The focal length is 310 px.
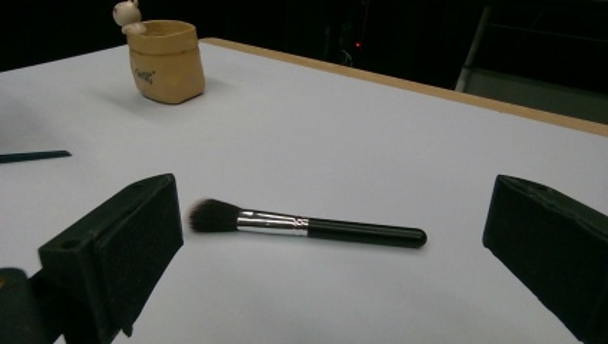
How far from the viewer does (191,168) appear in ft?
0.861

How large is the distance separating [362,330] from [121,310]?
12.5 centimetres

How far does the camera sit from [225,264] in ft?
0.605

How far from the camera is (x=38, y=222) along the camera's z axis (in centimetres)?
20.7

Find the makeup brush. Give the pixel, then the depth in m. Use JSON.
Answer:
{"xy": [309, 224], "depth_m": 0.195}

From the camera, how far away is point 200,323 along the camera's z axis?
15.6 centimetres

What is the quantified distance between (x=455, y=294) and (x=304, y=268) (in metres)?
0.085

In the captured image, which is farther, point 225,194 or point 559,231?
point 225,194

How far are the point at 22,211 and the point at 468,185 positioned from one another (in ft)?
1.088

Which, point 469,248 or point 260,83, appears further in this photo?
point 260,83

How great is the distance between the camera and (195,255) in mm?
189

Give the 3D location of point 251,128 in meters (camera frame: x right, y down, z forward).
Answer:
(-0.053, -0.045, 0.320)

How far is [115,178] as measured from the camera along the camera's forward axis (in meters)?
0.248

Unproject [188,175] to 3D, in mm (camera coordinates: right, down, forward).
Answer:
(-94, 3, 254)

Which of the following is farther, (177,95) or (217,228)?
(177,95)

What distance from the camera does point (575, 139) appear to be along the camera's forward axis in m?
0.314

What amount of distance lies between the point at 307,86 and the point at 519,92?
55.68 inches

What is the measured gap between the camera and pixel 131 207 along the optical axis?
67 mm
